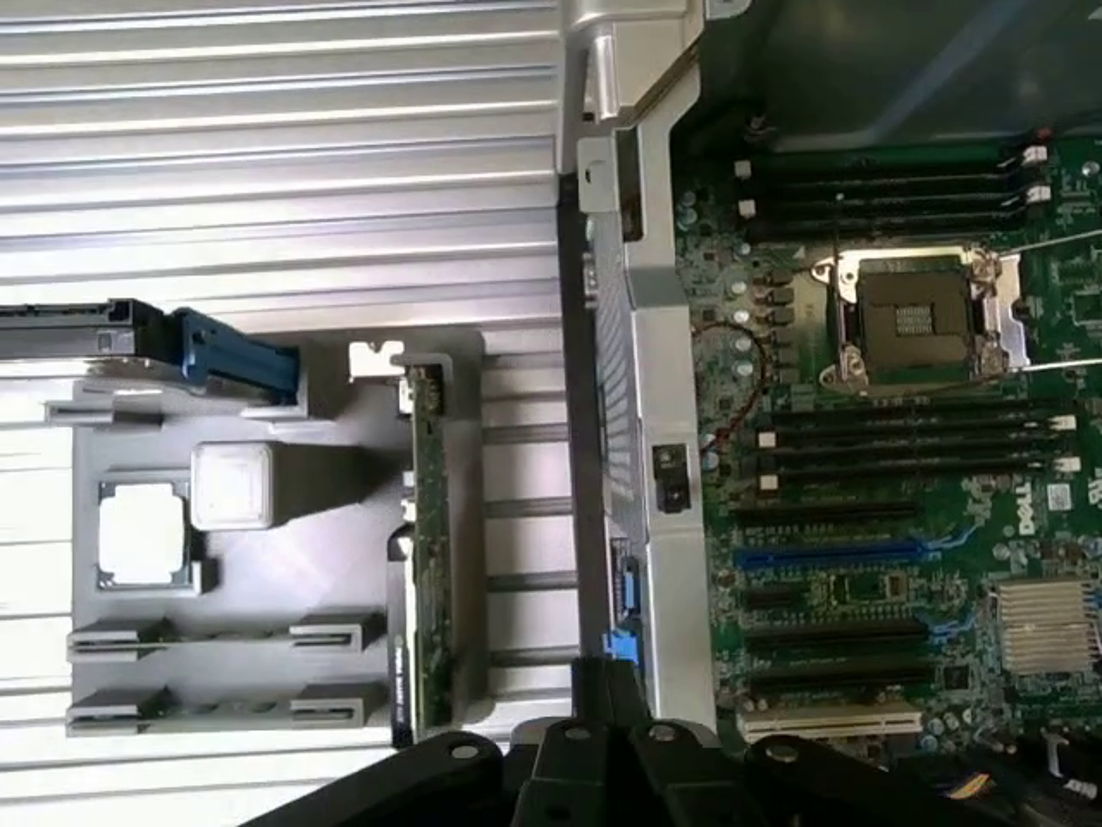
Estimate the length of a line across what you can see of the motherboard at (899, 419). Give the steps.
Real span ≈ 30.8 cm
Edges: (886, 151), (916, 752)
Apparent span = sqrt((916 - 886)^2 + (752 - 151)^2) = 602 px
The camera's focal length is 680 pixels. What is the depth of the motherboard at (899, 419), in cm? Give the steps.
Depth = focal length * real span / apparent span = 680 * 30.8 / 602 = 34.8 cm
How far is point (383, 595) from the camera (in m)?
0.353
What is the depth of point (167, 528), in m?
0.342
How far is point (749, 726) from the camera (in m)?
0.325
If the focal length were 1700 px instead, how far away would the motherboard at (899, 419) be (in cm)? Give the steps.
Depth = focal length * real span / apparent span = 1700 * 30.8 / 602 = 87.0 cm
